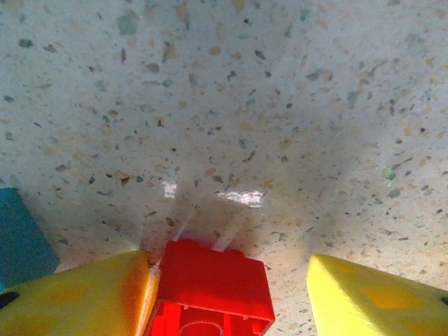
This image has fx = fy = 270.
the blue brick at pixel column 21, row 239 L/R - Left.
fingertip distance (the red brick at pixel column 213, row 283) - 14 mm.
